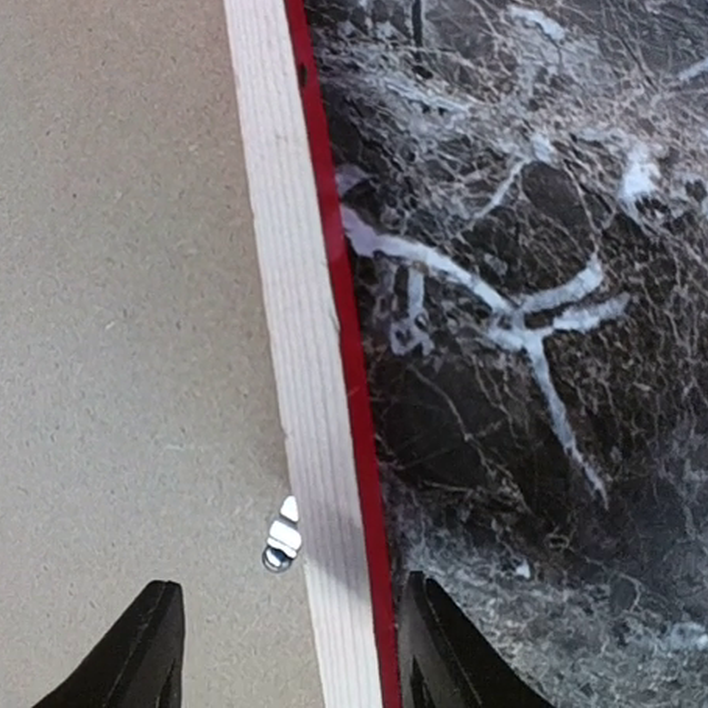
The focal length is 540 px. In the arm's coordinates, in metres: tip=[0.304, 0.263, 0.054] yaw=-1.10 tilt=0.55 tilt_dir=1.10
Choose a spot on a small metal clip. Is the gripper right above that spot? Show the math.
Small metal clip: at (281, 551)
Spot straight below the gripper: (328, 558)
Offset right in the picture ≈ -0.015 m
Offset up in the picture ≈ -0.003 m
Picture right, in the arm's axes = (cos(yaw), sin(yaw)) = (cos(-1.10), sin(-1.10)) = (0.454, -0.891)
Picture up, in the arm's axes = (-sin(yaw), cos(yaw)) = (0.891, 0.454)
Move = offset right · picture right + offset up · picture up = -0.015 · (0.454, -0.891) + (-0.003) · (0.891, 0.454) = (-0.009, 0.012) m
New position = tip + move = (0.304, 0.263) + (-0.009, 0.012) = (0.295, 0.275) m
Distance to move = √((-0.009)² + 0.012²) = 0.015 m
Lined up (within 0.02 m)? 0.015 < 0.02, so yes
